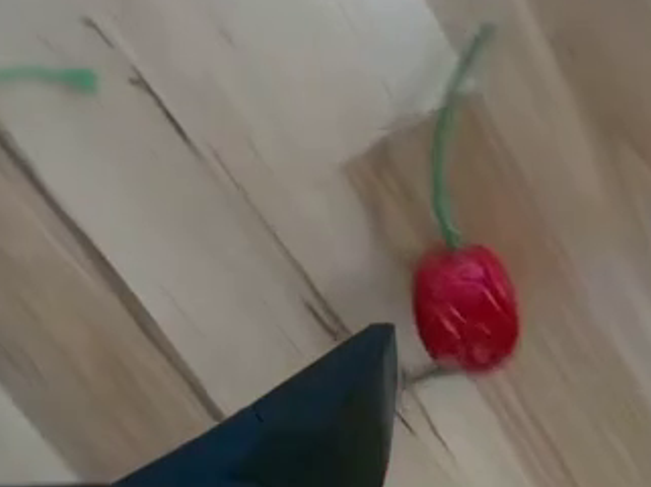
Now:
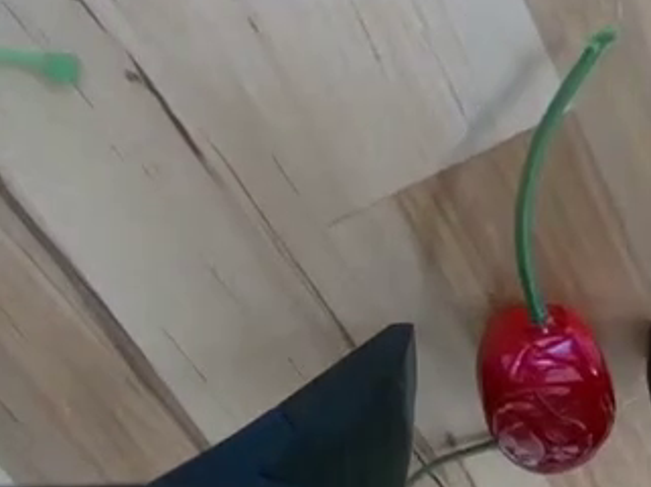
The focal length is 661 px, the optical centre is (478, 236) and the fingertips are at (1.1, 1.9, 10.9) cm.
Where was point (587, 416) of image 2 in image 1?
[498, 325]
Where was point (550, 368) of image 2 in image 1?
[465, 287]
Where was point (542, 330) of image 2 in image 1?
[457, 257]
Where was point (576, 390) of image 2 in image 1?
[486, 303]
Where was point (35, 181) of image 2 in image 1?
[60, 173]
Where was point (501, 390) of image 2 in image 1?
[430, 311]
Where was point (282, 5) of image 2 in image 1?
[245, 17]
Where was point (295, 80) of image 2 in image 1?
[259, 77]
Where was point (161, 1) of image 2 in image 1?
[153, 20]
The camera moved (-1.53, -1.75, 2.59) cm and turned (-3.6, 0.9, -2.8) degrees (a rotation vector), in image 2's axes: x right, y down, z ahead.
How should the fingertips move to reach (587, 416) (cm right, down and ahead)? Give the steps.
In image 1: (498, 325)
Lens distortion: small
Corrected for the turn = (498, 325) rotated by (3.6, -0.9, 2.8) degrees = (484, 284)
Parallax in y = 284 − 416 = -132 px
Pixels from centre = 284 − 236 = 48 px
Depth = (focal length × move down − pixels from centre × move ahead) / parallax = (661 × (-1.75) − 48 × 2.59) / (-132) = (-1156.75 − 124.32) / (-132) = -1281.07 / (-132) = 9.7 cm
Right of the camera = (x − centre x) × depth / focal length = (587 − 478) × 9.7 / 661 = 1.6 cm
Down from the camera = (y − centre y) × depth / focal length = (416 − 236) × 9.7 / 661 = 2.6 cm
From the fingertips = (right, down, depth) − fingertips = (1.6, 2.6, 9.7) − (1.1, 1.9, 10.9) = (0.5, 0.7, -1.2) cm
Between the fingers? yes
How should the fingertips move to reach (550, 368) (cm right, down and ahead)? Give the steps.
In image 1: (465, 287)
Lens distortion: small
Corrected for the turn = (465, 287) rotated by (3.6, -0.9, 2.8) degrees = (453, 244)
Parallax in y = 244 − 368 = -124 px
Pixels from centre = 244 − 236 = 8 px
Depth = (focal length × move down − pixels from centre × move ahead) / parallax = (661 × (-1.75) − 8 × 2.59) / (-124) = (-1156.75 − 20.72) / (-124) = -1177.47 / (-124) = 9.5 cm
Right of the camera = (x − centre x) × depth / focal length = (550 − 478) × 9.5 / 661 = 1.0 cm
Down from the camera = (y − centre y) × depth / focal length = (368 − 236) × 9.5 / 661 = 1.9 cm
From the fingertips = (right, down, depth) − fingertips = (1.0, 1.9, 9.5) − (1.1, 1.9, 10.9) = (-0.1, 0.0, -1.4) cm
Between the fingers? yes
